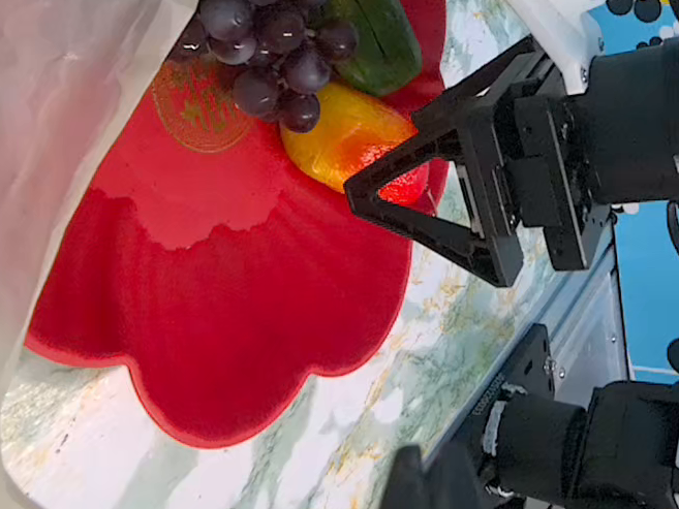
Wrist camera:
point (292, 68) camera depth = 27.4 centimeters
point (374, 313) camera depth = 34.5 centimeters
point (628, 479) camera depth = 44.7 centimeters
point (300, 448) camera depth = 38.6 centimeters
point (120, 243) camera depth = 27.3 centimeters
